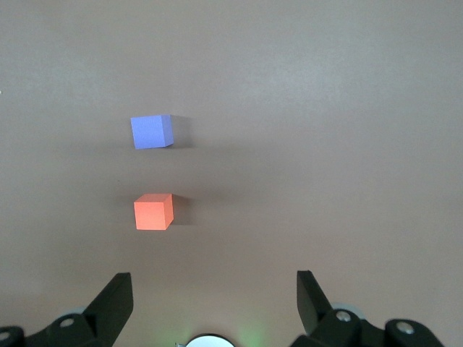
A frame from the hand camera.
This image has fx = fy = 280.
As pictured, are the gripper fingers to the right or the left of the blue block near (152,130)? right
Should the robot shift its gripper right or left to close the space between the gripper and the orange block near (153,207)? left
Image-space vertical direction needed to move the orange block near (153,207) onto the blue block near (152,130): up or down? up
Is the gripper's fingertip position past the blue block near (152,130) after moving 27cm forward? No.
